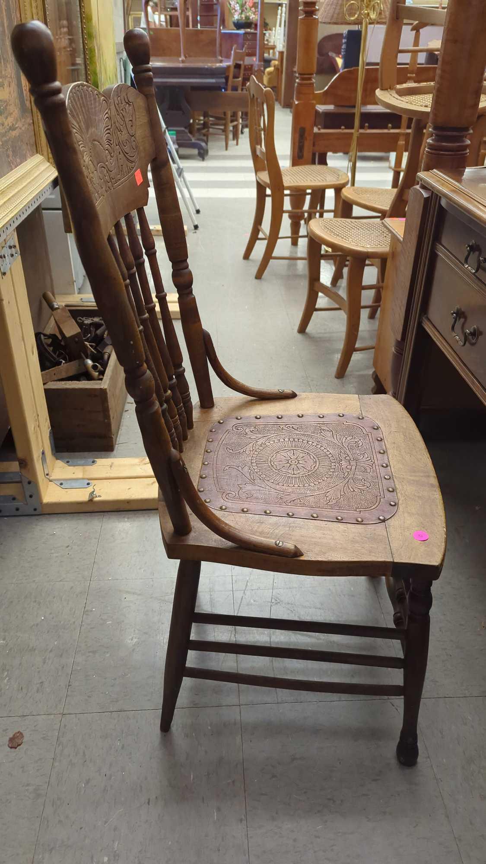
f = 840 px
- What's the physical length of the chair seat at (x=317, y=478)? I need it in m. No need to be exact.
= 0.36
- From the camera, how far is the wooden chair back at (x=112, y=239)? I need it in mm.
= 1043
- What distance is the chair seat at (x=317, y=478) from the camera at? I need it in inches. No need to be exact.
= 47
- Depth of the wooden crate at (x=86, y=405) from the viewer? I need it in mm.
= 1888
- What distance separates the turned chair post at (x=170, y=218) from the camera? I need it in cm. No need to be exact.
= 120
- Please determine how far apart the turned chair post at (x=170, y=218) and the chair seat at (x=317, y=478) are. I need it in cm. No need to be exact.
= 42
